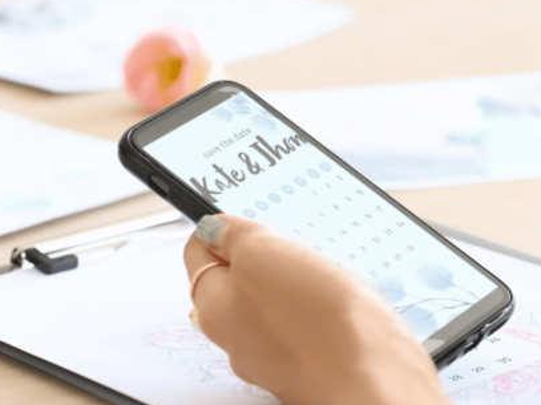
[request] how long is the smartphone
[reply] 14.6 cm.
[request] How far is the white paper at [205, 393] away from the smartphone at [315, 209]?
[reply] 8.0 cm.
